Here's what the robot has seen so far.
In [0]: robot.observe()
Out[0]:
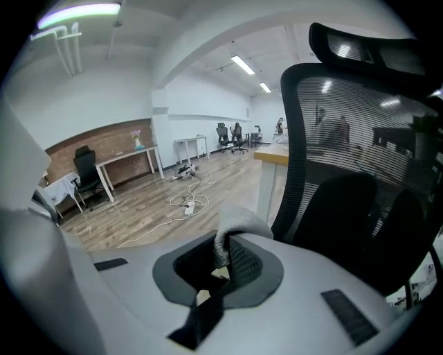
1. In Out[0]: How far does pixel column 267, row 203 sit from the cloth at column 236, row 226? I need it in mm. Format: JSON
{"result_mm": 324}
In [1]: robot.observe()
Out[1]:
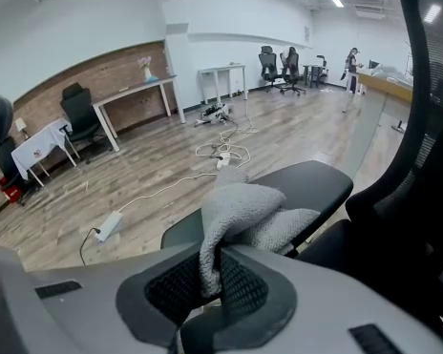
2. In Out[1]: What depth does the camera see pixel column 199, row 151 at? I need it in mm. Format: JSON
{"result_mm": 1479}
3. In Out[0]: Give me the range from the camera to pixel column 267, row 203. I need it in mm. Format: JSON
{"result_mm": 376}
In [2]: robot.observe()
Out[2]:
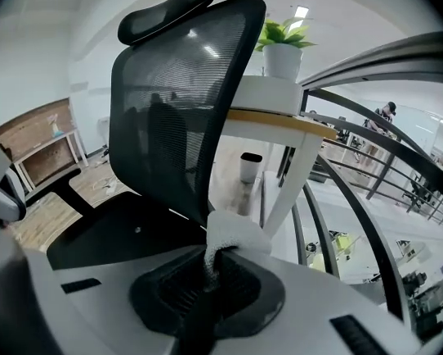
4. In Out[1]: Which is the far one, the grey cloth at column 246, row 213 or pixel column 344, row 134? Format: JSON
{"result": "pixel column 344, row 134"}
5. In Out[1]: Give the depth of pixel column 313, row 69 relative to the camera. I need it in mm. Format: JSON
{"result_mm": 3474}
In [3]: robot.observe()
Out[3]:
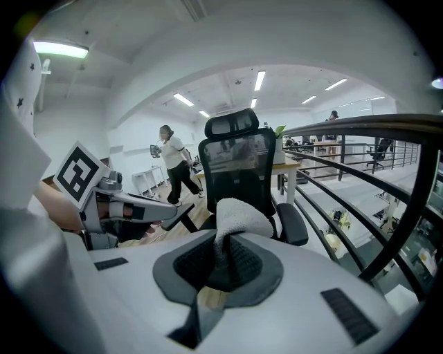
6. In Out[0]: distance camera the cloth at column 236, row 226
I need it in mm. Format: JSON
{"result_mm": 96}
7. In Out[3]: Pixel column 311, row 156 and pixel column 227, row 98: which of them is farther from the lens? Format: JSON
{"result": "pixel column 227, row 98"}
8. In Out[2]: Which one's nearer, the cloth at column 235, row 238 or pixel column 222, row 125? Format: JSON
{"result": "cloth at column 235, row 238"}
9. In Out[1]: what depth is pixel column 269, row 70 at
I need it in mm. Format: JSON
{"result_mm": 3076}
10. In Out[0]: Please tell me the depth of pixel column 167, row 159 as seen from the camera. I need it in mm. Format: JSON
{"result_mm": 2650}
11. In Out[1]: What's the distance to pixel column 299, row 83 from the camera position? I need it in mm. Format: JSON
{"result_mm": 3908}
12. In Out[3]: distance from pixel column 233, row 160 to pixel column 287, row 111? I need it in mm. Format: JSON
{"result_mm": 5971}
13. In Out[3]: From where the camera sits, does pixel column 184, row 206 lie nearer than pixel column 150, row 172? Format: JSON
{"result": true}
